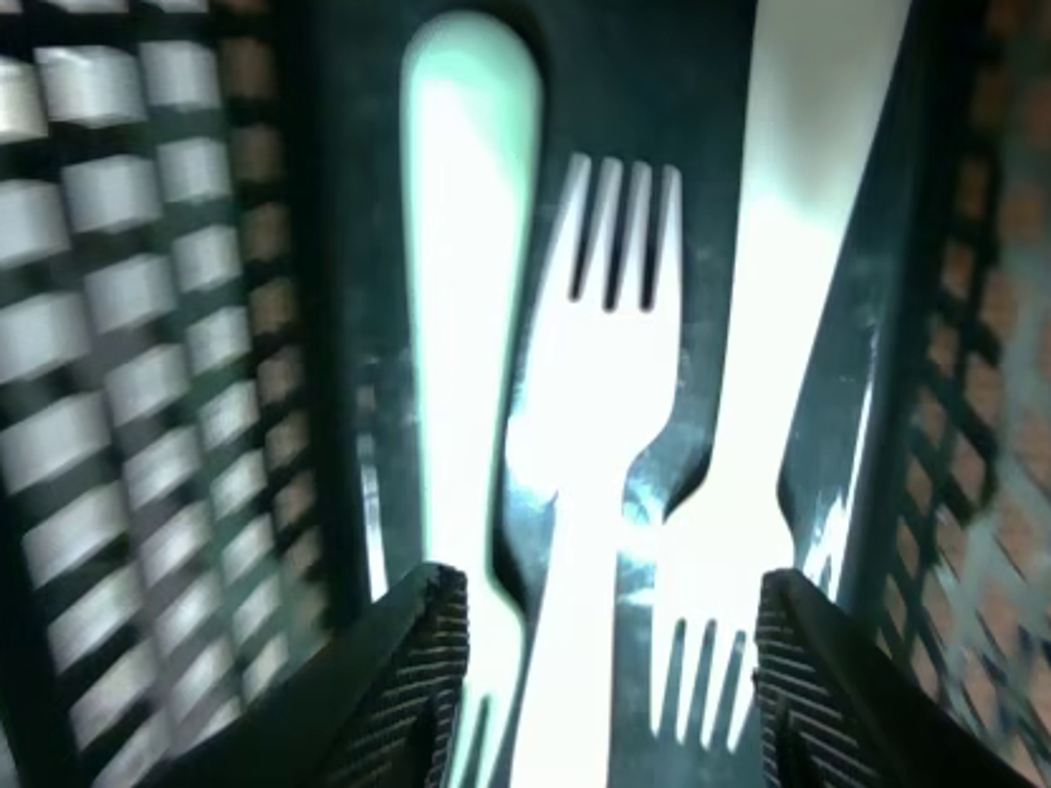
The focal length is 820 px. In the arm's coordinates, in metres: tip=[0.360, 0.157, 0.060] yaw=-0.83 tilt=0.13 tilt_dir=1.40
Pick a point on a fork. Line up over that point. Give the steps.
Fork: pixel (605, 349)
Going straight down, the gripper lands at: (633, 410)
Offset right in the picture ≈ -0.005 m
Offset up in the picture ≈ 0.012 m
Picture right, in the arm's axes = (cos(yaw), sin(yaw)) = (cos(-0.83), sin(-0.83)) = (0.675, -0.738)
Picture up, in the arm's axes = (-sin(yaw), cos(yaw)) = (0.738, 0.675)
Move = offset right × picture right + offset up × picture up = -0.005 × (0.675, -0.738) + 0.012 × (0.738, 0.675) = (0.005, 0.012) m
Goal = tip + move = (0.360, 0.157) + (0.005, 0.012) = (0.365, 0.169) m
Length of the move = √(0.005² + 0.012²) = 0.013 m
Lined up already (within 0.02 m)? 0.013 < 0.02, so yes
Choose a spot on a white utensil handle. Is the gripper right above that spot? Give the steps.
White utensil handle: pixel (471, 82)
Going straight down, the gripper lands at: (633, 410)
Offset right in the picture ≈ -0.027 m
Offset up in the picture ≈ 0.058 m
Picture right, in the arm's axes = (cos(yaw), sin(yaw)) = (cos(-0.83), sin(-0.83)) = (0.675, -0.738)
Picture up, in the arm's axes = (-sin(yaw), cos(yaw)) = (0.738, 0.675)
Move = offset right × picture right + offset up × picture up = -0.027 × (0.675, -0.738) + 0.058 × (0.738, 0.675) = (0.025, 0.059) m
Goal = tip + move = (0.360, 0.157) + (0.025, 0.059) = (0.385, 0.216) m
Length of the move = √(0.025² + 0.059²) = 0.064 m
Lined up (within 0.02 m)? 0.064 ≥ 0.02, so no
